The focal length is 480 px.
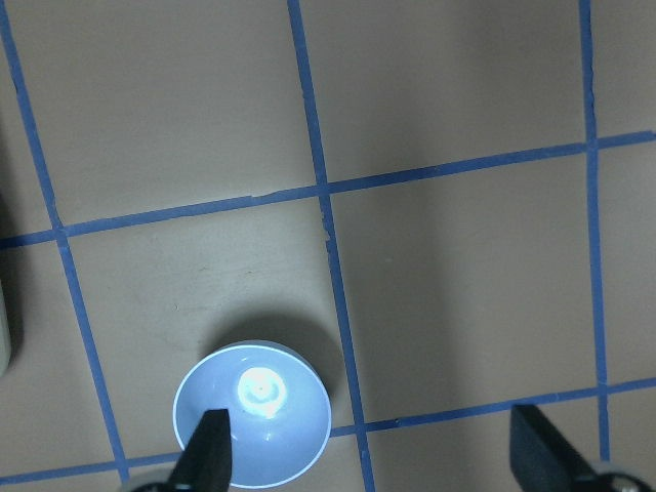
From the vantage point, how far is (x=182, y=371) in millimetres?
457

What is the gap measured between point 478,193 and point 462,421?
0.226m

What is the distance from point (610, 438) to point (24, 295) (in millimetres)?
586

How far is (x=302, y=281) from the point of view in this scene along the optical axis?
44.2 cm

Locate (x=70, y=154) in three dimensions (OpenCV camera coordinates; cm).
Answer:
(-22.8, -8.2, 41.6)

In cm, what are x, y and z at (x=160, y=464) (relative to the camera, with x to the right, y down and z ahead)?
(-17.0, 21.7, 47.5)

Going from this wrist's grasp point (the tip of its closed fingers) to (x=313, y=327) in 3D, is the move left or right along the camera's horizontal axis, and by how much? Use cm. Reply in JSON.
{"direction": "left", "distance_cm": 2.9}

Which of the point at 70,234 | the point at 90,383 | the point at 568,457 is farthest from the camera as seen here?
the point at 90,383

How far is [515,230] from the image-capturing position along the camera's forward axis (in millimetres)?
436

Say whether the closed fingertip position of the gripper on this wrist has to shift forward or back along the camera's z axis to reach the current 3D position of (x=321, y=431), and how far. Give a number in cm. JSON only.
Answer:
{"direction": "forward", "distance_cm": 26.5}

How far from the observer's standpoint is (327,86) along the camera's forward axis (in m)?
0.409

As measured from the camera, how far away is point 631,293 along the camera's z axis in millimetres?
450

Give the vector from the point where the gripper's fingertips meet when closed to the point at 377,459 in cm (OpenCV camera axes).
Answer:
(3.5, 15.6, 31.8)

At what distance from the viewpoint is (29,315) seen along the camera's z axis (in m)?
0.442

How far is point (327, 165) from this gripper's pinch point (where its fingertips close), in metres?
0.293

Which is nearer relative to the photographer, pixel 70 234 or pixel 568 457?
pixel 568 457

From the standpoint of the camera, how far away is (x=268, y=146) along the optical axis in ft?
1.371

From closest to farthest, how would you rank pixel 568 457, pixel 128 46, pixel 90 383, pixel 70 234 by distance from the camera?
1. pixel 568 457
2. pixel 128 46
3. pixel 70 234
4. pixel 90 383

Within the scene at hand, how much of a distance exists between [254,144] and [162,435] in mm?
298

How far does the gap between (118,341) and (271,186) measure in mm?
208

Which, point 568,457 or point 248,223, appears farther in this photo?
point 248,223

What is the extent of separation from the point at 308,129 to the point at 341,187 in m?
0.058

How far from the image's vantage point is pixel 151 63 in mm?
403

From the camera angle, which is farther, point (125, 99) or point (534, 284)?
point (534, 284)

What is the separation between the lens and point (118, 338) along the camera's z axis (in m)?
0.449

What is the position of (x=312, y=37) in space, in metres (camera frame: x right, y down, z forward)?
(-0.016, -0.178, 0.402)

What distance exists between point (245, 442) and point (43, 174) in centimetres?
30.8
